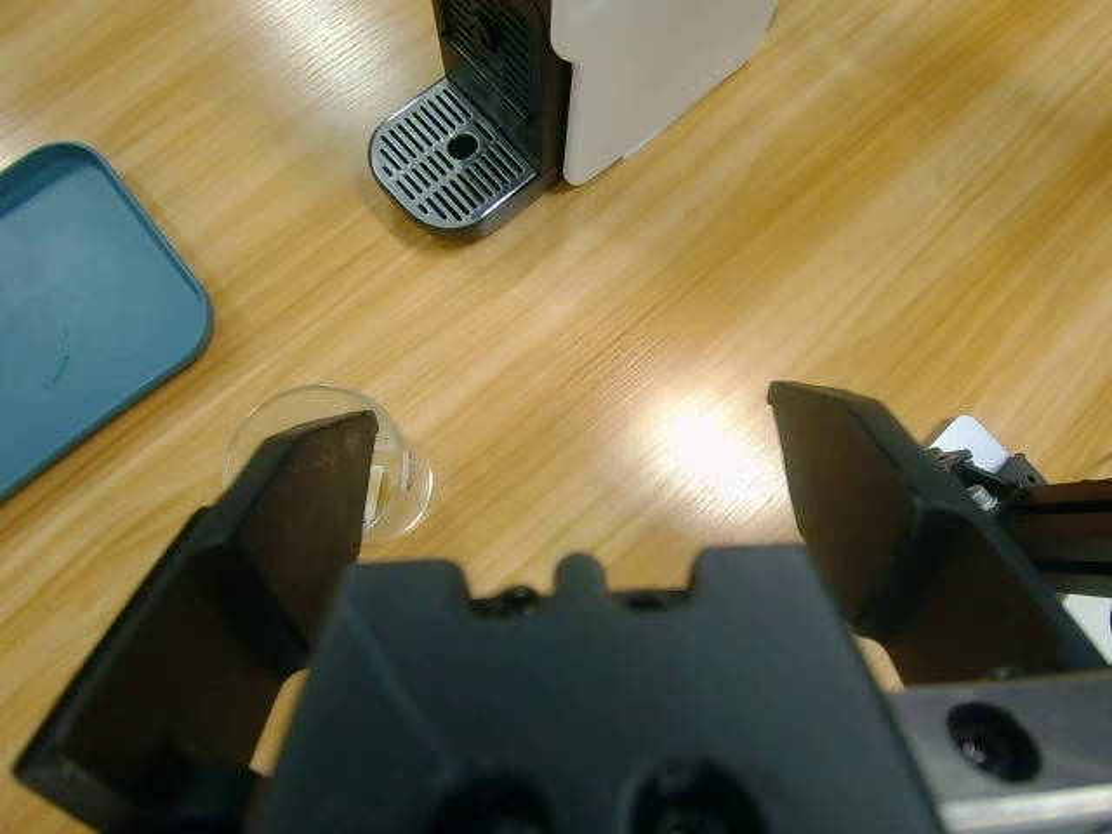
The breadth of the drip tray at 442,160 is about 8.5 cm.
